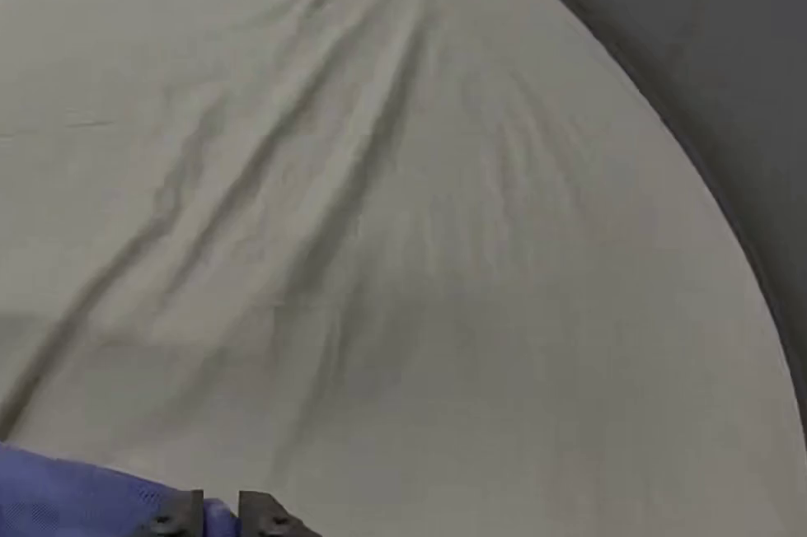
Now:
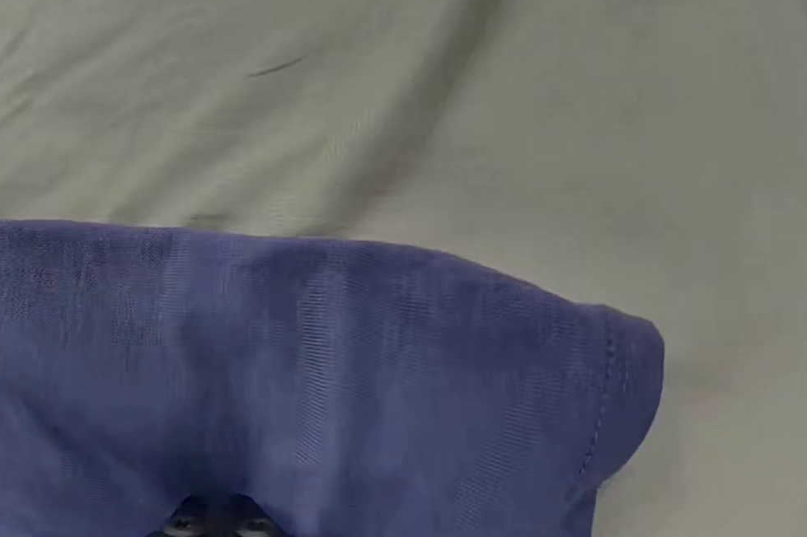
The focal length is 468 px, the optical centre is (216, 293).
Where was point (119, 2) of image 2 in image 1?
out of view
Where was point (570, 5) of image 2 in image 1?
[43, 453]
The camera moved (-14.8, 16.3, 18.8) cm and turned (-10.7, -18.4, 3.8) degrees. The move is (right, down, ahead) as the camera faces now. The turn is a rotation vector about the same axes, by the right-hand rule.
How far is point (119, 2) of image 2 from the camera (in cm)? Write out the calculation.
Match in image 1: out of view, so can't triangulate
Estimated depth ≈ 23.8 cm
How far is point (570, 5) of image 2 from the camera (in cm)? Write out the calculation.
Match in image 1: (43, 453)
Lens distortion: too large to triangulate
Estimated depth ≈ 12.4 cm
